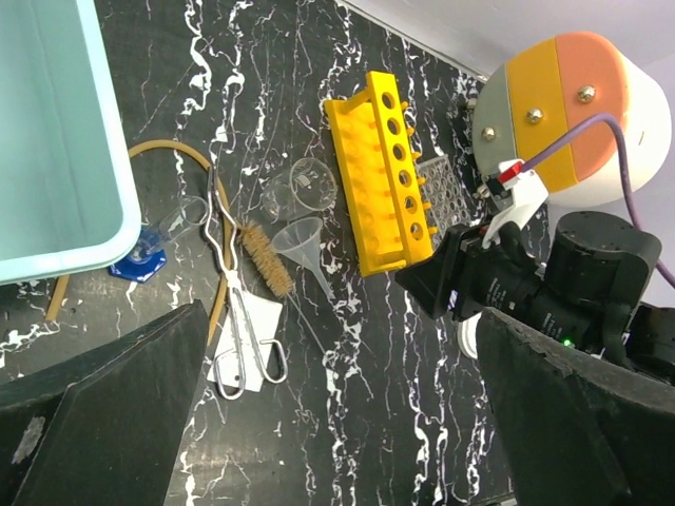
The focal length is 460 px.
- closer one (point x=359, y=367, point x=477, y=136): point x=359, y=367
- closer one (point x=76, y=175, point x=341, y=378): point x=76, y=175
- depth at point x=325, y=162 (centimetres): 58.6
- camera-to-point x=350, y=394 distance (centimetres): 54.8
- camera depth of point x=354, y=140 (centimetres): 59.8
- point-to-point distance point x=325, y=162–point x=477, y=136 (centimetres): 29.9
